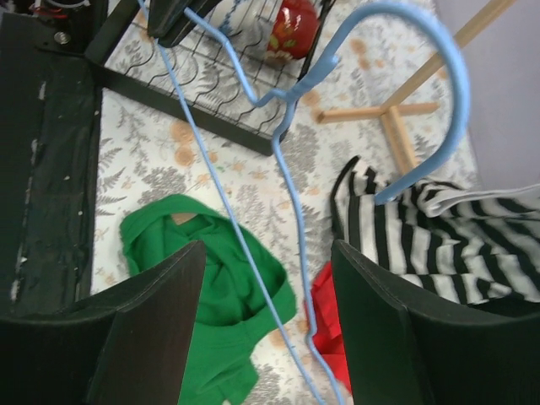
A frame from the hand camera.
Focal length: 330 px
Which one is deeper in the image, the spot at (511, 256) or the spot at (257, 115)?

The spot at (257, 115).

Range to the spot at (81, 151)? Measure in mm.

451 millimeters.

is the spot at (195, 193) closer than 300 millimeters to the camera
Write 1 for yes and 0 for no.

0

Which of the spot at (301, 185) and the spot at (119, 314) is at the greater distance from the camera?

The spot at (301, 185).

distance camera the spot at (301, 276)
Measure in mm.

495 millimeters.

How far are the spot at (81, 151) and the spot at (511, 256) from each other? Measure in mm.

594 millimeters.

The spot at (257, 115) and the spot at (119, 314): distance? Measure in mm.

495 millimeters.

